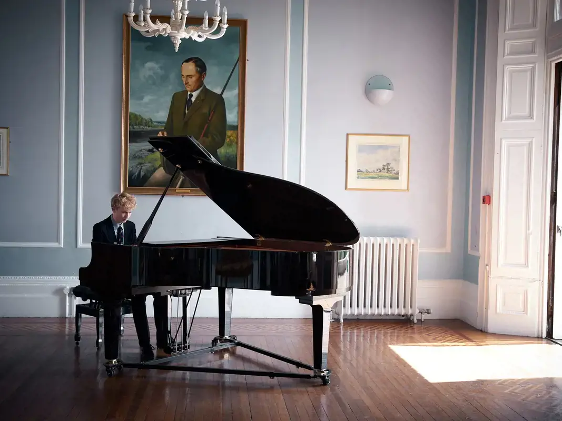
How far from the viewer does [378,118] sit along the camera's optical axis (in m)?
5.77

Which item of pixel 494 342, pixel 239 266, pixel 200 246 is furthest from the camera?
pixel 494 342

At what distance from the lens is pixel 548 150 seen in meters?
5.13

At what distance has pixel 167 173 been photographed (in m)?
5.54

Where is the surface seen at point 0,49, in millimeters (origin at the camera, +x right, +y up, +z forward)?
(-2643, 1515, 5394)

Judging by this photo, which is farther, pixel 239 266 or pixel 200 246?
pixel 200 246

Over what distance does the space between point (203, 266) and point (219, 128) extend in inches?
92.8

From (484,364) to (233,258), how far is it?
7.00ft

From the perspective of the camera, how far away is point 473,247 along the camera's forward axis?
569 cm

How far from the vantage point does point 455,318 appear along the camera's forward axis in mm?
5892

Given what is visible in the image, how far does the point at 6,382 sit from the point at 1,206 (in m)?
2.36

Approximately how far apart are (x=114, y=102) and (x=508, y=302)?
415 centimetres

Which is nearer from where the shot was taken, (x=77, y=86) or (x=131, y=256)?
(x=131, y=256)

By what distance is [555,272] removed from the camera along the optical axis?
514cm

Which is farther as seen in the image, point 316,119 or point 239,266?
point 316,119

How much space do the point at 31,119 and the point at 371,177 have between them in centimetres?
333

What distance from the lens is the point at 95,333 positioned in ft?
15.9

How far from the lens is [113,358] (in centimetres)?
376

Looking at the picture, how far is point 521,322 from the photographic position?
5255mm

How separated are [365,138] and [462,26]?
1501 mm

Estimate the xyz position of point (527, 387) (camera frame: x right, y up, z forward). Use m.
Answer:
(1.60, -1.15, 3.76)

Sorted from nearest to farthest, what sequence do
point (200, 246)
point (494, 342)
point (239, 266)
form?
point (239, 266) → point (200, 246) → point (494, 342)

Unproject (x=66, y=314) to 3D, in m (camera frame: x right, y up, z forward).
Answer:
(-2.06, -1.00, 5.49)
